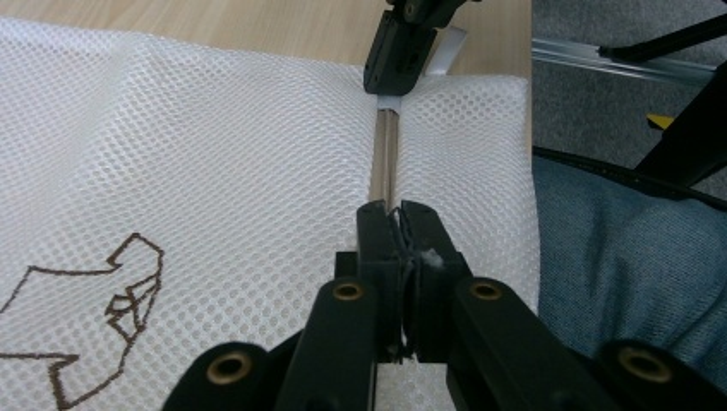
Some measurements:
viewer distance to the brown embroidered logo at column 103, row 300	15.0 cm.
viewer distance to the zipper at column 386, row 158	18.3 cm.
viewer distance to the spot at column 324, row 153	18.3 cm.
